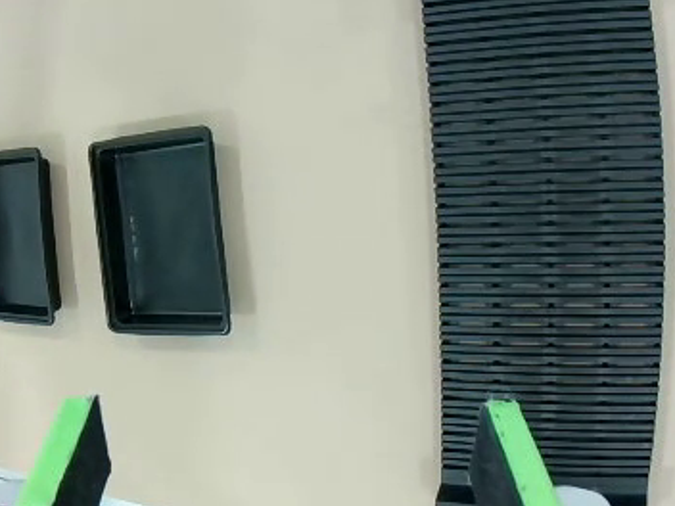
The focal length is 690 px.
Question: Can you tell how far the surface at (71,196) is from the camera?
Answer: The depth is 68.5cm.

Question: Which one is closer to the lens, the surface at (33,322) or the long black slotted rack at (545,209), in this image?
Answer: The closer one is the long black slotted rack at (545,209).

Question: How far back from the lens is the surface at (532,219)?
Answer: That's 51.6cm.

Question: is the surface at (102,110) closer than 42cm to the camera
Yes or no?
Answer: no

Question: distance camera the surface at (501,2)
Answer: Around 49.3cm.

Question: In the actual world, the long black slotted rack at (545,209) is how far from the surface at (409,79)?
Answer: The distance is about 15.4cm.

